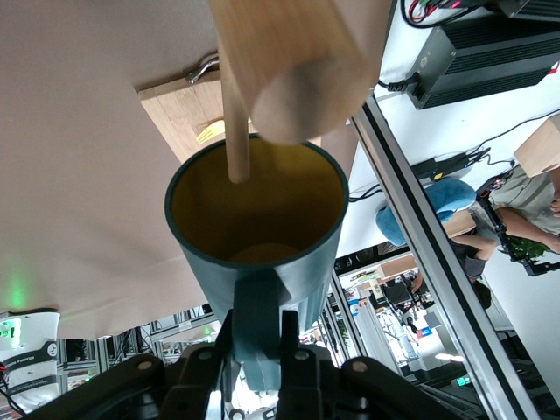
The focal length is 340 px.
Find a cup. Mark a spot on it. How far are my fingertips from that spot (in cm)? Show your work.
Where the fingertips would meet: pixel (261, 342), depth ~ 16.4 cm
Cup: pixel (257, 238), depth ~ 22.9 cm
Ahead = object depth - fingertip depth = 22.9 - 16.4 = 6.5 cm
Right of the fingertips ~ -0.7 cm
Down from the fingertips ~ -4.6 cm
Straight-line distance = sqrt(ahead**2 + right**2 + down**2) = sqrt(6.5**2 + (-0.7)**2 + (-4.6)**2) = 8.0 cm
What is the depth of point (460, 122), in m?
0.772
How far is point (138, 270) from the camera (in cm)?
95.3
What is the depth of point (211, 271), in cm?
13.4
